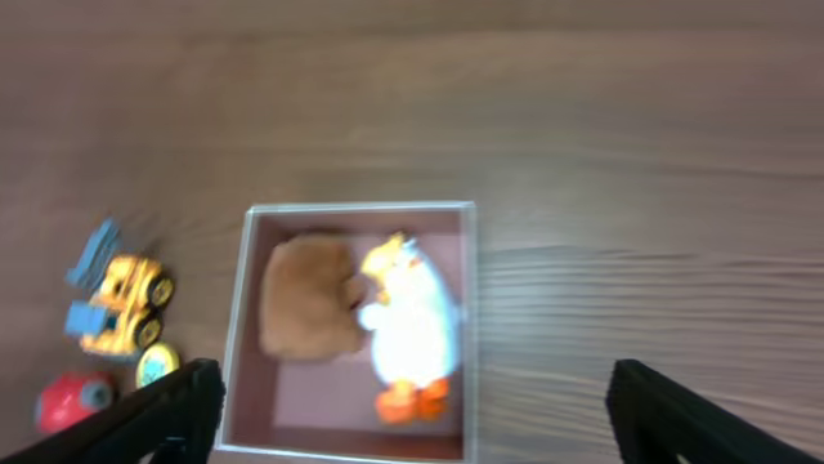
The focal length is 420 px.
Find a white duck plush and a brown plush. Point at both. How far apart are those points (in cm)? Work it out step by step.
White duck plush: at (413, 317), depth: about 33.0 cm
Brown plush: at (313, 290), depth: about 34.0 cm
Difference in the image plane: about 8.4 cm
Depth difference = 34.0 - 33.0 = 1.0 cm
Total distance = sqrt(difference in the image plane^2 + depth difference^2) = sqrt(8.4^2 + 1.0^2) = 8.5 cm
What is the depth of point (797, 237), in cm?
36.2
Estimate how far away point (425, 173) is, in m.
0.436
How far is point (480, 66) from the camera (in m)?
0.459
